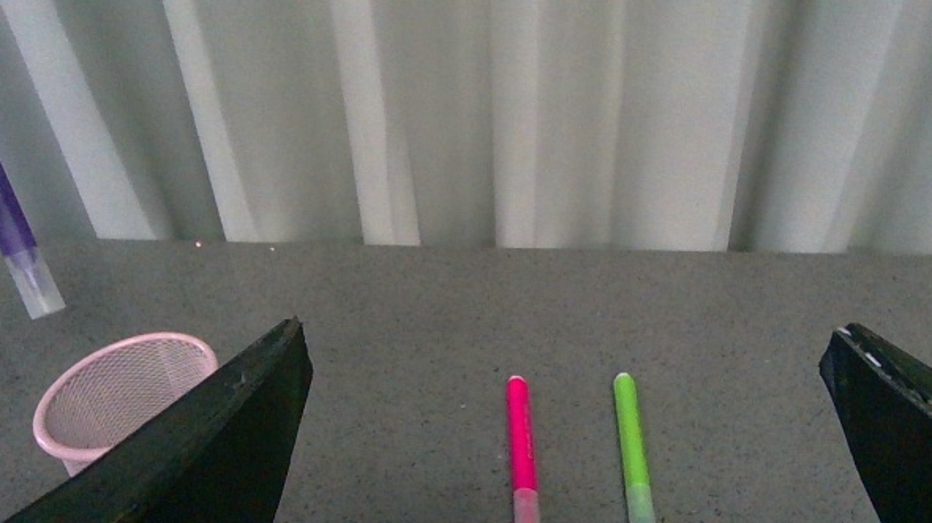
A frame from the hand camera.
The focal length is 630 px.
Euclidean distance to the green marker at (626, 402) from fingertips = 15.1 inches
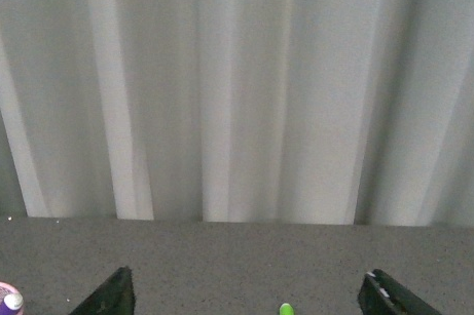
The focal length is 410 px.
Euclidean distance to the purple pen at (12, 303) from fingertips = 11.6 inches
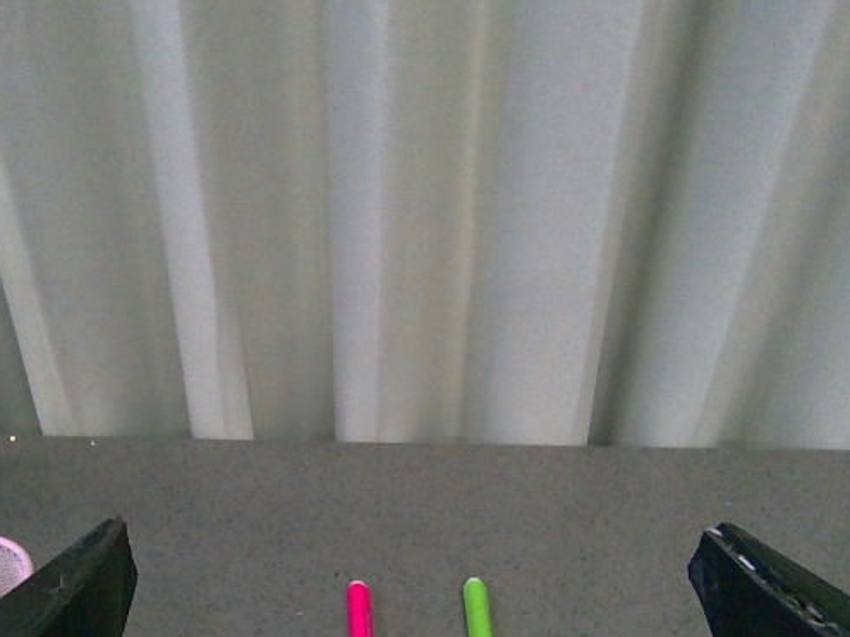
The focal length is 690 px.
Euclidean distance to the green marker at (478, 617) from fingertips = 15.0 inches
